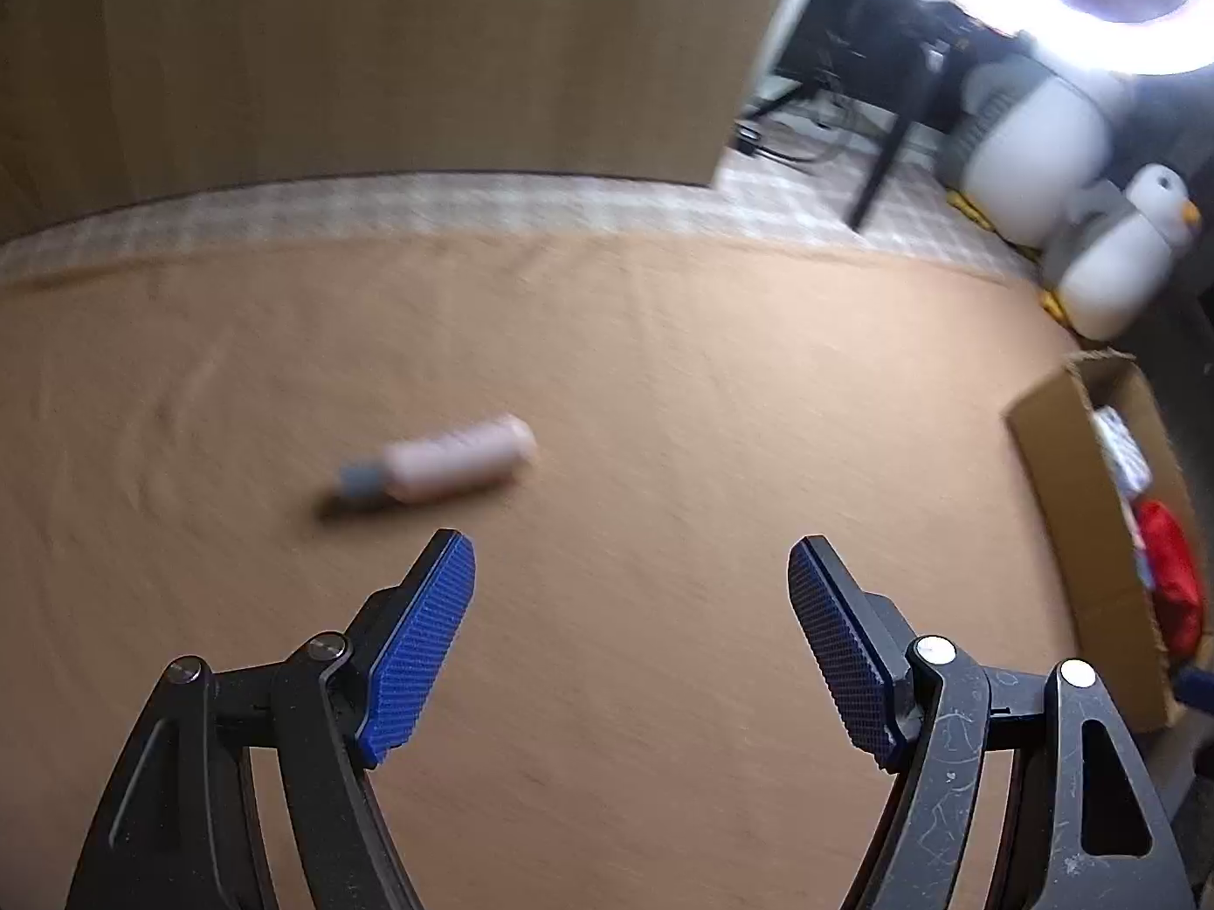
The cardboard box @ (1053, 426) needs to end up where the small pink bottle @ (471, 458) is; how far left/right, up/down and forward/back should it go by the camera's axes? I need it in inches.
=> 12.8 to the left; 0.1 down; 3.3 back
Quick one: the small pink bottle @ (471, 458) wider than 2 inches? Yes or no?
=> no
